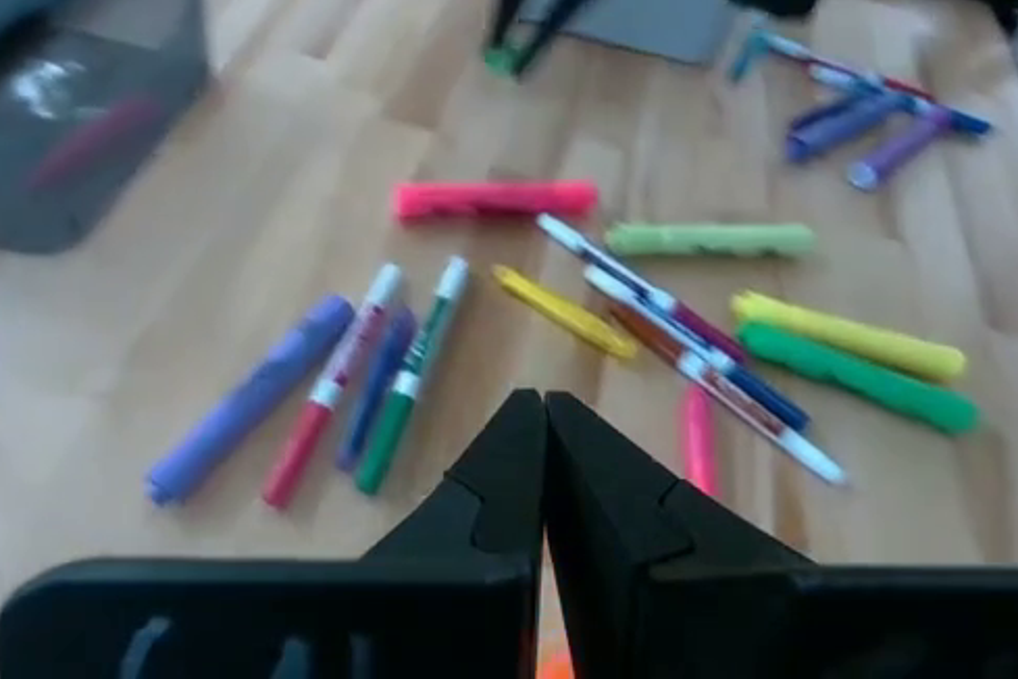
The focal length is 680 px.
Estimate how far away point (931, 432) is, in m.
0.346
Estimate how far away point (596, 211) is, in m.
0.412
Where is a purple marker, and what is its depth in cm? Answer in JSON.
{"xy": [177, 473], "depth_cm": 27.4}
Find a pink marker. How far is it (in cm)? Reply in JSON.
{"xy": [382, 296], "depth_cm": 34.4}
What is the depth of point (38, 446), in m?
0.287
